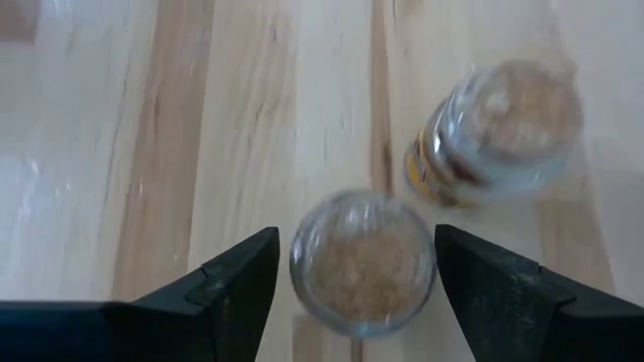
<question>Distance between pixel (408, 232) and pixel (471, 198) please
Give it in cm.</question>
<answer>roughly 3.5 cm</answer>
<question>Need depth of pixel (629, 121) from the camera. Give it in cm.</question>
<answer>roughly 15.9 cm</answer>
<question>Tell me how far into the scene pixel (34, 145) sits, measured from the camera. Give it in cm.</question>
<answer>roughly 14.7 cm</answer>
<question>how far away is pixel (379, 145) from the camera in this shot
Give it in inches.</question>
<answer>roughly 6.0 in</answer>
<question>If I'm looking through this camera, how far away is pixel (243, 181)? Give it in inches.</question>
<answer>roughly 5.7 in</answer>
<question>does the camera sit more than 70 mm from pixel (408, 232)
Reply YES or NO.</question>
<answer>YES</answer>
